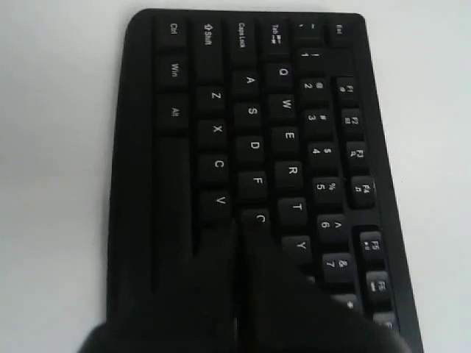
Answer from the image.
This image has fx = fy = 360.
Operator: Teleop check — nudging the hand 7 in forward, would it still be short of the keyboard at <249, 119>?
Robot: no
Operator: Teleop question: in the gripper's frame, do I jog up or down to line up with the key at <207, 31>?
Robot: Go up.
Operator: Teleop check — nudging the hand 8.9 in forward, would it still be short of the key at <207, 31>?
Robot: no
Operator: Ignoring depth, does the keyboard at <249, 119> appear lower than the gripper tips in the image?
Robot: No.
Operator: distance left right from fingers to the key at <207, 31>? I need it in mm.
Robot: Something like 16 mm to the left.
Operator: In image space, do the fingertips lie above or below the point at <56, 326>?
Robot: The fingertips appear above the point at <56, 326> in the photo.
